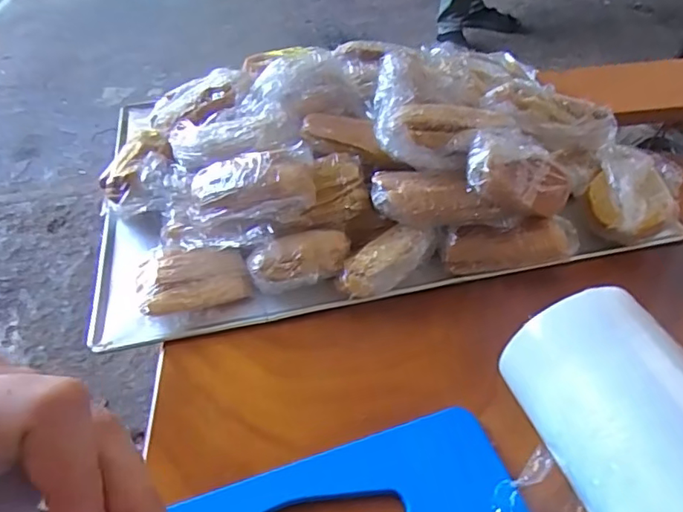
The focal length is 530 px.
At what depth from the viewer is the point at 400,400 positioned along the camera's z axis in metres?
0.331

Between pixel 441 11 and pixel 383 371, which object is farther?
pixel 441 11

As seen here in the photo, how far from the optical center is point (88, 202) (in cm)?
153.8

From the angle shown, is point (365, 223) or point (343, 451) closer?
point (343, 451)

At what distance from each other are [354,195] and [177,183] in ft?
0.460

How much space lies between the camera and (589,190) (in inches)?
16.15

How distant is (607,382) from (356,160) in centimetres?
22.1

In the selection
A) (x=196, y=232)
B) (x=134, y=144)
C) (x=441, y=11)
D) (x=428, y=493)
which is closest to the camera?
(x=428, y=493)

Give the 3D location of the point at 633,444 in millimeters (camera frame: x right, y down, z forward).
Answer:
(126, 81, 235)

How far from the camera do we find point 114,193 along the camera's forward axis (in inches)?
16.36

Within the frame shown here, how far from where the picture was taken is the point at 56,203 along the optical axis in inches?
61.01

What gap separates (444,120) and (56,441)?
30.0 centimetres

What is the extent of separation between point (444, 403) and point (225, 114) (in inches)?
10.21

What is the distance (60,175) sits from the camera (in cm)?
182.0

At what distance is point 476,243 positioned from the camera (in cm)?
38.7

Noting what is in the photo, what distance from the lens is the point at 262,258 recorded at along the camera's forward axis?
37.4cm

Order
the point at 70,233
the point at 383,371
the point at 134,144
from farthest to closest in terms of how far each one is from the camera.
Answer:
the point at 70,233 → the point at 134,144 → the point at 383,371

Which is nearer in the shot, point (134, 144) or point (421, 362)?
point (421, 362)

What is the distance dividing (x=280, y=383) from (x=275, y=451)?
0.043 metres

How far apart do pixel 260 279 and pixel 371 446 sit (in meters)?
0.137

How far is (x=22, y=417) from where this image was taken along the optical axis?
148 mm

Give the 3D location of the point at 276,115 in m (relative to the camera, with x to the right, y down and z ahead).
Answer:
(-0.049, -0.105, 0.390)

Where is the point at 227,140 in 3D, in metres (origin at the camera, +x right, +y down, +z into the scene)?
(-0.086, -0.088, 0.399)
